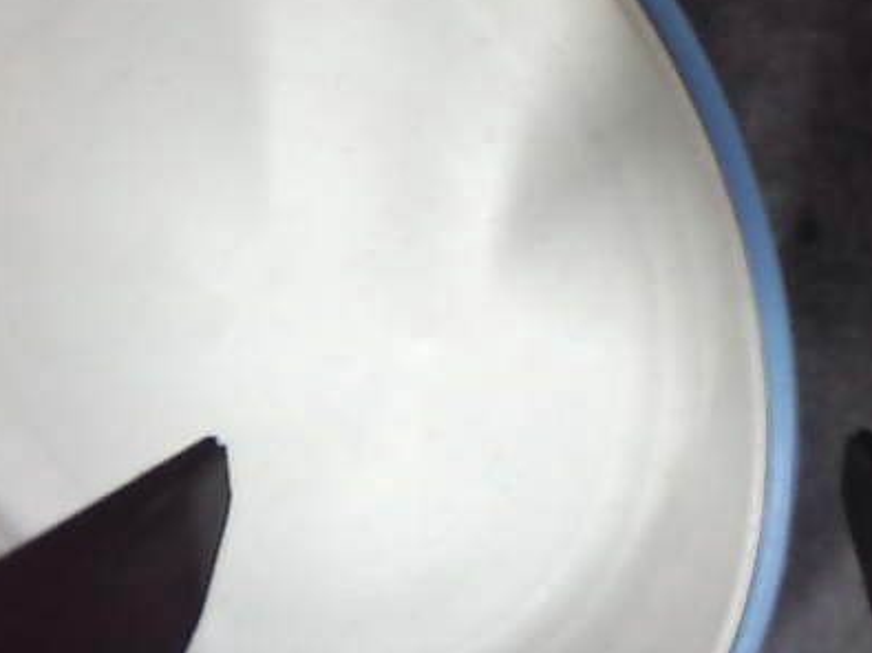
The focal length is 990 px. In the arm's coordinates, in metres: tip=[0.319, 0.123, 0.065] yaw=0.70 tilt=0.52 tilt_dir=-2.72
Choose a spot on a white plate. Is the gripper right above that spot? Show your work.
White plate: at (254, 111)
Where the gripper would land: (634, 390)
Offset right in the image ≈ -0.068 m
Offset up in the image ≈ 0.037 m
Image right, in the arm's axes = (cos(yaw), sin(yaw)) = (cos(0.70), sin(0.70)) = (0.765, 0.644)
Image up, in the arm's axes = (-sin(yaw), cos(yaw)) = (-0.644, 0.765)
Move = offset right × image right + offset up × image up = -0.068 × (0.765, 0.644) + 0.037 × (-0.644, 0.765) = (-0.076, -0.015) m
Target = tip + move = (0.319, 0.123) + (-0.076, -0.015) = (0.243, 0.108) m
Distance to move = √((-0.076)² + (-0.015)²) = 0.077 m
Lined up (within 0.02 m)? 0.077 ≥ 0.02, so no
